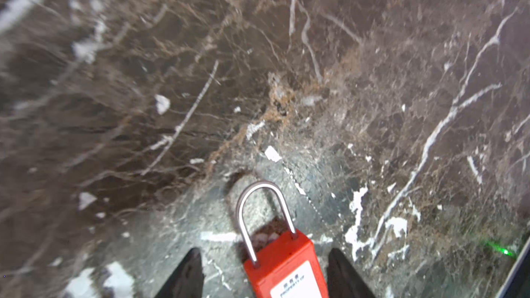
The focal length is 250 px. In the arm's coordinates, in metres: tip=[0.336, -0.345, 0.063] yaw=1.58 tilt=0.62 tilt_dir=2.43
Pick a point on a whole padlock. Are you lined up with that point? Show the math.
Whole padlock: at (284, 271)
Going straight down, the gripper lands at: (221, 215)
Offset right in the image ≈ 0.029 m
Offset up in the image ≈ -0.026 m
Image right, in the arm's axes = (cos(yaw), sin(yaw)) = (cos(1.58), sin(1.58)) = (-0.009, 1.000)
Image up, in the arm's axes = (-sin(yaw), cos(yaw)) = (-1.000, -0.009)
Move = offset right × image right + offset up × image up = 0.029 × (-0.009, 1.000) + (-0.026) × (-1.000, -0.009) = (0.026, 0.029) m
Target = tip + move = (0.336, -0.345) + (0.026, 0.029) = (0.362, -0.316) m
Length of the move = √(0.026² + 0.029²) = 0.039 m
Lined up (within 0.02 m)? 0.039 ≥ 0.02, so no
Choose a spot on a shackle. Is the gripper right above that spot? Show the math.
Shackle: at (263, 183)
Going straight down, the gripper lands at: (221, 215)
Offset right in the image ≈ 0.023 m
Offset up in the image ≈ 0.016 m
Image right, in the arm's axes = (cos(yaw), sin(yaw)) = (cos(1.58), sin(1.58)) = (-0.009, 1.000)
Image up, in the arm's axes = (-sin(yaw), cos(yaw)) = (-1.000, -0.009)
Move = offset right × image right + offset up × image up = 0.023 × (-0.009, 1.000) + 0.016 × (-1.000, -0.009) = (-0.016, 0.023) m
Target = tip + move = (0.336, -0.345) + (-0.016, 0.023) = (0.320, -0.322) m
Length of the move = √((-0.016)² + 0.023²) = 0.028 m
Lined up (within 0.02 m)? 0.028 ≥ 0.02, so no
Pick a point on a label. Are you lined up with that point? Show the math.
Label: at (296, 295)
Going straight down, the gripper lands at: (221, 215)
Offset right in the image ≈ 0.037 m
Offset up in the image ≈ -0.042 m
Image right, in the arm's axes = (cos(yaw), sin(yaw)) = (cos(1.58), sin(1.58)) = (-0.009, 1.000)
Image up, in the arm's axes = (-sin(yaw), cos(yaw)) = (-1.000, -0.009)
Move = offset right × image right + offset up × image up = 0.037 × (-0.009, 1.000) + (-0.042) × (-1.000, -0.009) = (0.042, 0.037) m
Target = tip + move = (0.336, -0.345) + (0.042, 0.037) = (0.378, -0.308) m
Length of the move = √(0.042² + 0.037²) = 0.056 m
Lined up (within 0.02 m)? 0.056 ≥ 0.02, so no
